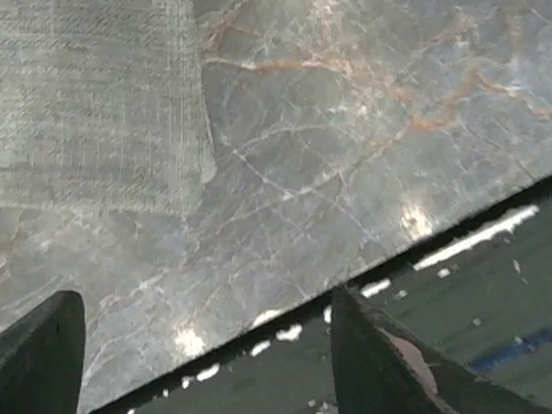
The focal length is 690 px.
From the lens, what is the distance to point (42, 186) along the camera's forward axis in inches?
7.83

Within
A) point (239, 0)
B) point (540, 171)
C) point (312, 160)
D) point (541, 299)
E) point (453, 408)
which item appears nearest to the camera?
point (453, 408)

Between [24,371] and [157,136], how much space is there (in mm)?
111

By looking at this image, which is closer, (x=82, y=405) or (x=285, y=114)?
(x=285, y=114)

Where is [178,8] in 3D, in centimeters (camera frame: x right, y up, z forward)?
(-2.7, 5.3, 18.5)

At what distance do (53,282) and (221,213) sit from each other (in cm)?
5.8

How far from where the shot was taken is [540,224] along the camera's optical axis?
0.825 feet

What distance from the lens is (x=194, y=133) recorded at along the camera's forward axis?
20.3cm

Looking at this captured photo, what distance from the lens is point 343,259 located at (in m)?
0.239

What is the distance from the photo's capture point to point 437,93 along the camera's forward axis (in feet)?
0.712

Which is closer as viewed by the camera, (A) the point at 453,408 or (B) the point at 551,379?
(A) the point at 453,408

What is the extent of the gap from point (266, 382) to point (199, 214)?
0.078 m

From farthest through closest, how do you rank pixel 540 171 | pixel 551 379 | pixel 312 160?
pixel 551 379
pixel 540 171
pixel 312 160

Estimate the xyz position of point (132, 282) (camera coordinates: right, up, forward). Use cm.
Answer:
(-4.8, -2.5, 22.3)

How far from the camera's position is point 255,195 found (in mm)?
219

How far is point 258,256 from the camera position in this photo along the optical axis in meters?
0.230

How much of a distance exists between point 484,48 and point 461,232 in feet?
0.213

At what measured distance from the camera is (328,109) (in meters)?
0.210

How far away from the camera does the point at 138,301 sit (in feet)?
0.747

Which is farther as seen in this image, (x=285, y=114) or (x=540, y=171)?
(x=540, y=171)

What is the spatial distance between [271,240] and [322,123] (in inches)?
1.67

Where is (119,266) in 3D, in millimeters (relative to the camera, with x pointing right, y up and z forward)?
(-51, -19, 220)
